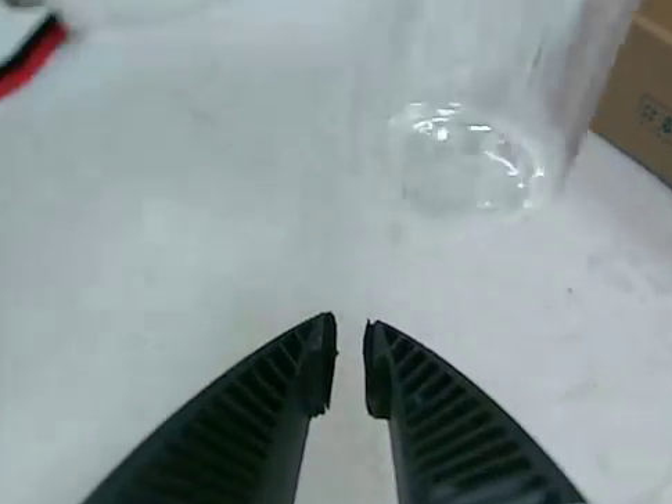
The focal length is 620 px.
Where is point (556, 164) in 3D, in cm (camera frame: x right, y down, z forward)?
(9.9, -4.0, 27.7)

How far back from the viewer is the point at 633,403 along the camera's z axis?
20.4 cm

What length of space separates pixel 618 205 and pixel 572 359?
8.1 centimetres

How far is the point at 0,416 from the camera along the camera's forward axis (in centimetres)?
21.5

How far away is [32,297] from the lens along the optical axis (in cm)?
24.5

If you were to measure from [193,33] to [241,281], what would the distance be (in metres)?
0.168

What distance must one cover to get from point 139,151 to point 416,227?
0.129 meters

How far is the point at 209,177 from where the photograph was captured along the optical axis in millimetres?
274

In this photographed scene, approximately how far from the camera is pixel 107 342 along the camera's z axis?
0.756 feet

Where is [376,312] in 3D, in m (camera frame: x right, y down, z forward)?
(0.015, 0.022, 0.230)

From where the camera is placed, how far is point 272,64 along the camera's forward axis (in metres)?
0.324

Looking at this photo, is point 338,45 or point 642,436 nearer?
point 642,436

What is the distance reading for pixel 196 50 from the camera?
0.332 m

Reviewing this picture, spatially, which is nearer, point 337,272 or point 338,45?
point 337,272

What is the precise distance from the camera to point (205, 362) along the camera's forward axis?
0.722 ft

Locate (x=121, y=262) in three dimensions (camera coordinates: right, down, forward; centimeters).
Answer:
(-8.4, 0.4, 25.2)

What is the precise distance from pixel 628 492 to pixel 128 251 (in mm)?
200

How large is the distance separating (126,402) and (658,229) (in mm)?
213

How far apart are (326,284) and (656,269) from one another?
5.09 inches

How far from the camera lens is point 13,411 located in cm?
21.6

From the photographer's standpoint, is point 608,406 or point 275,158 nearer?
point 608,406
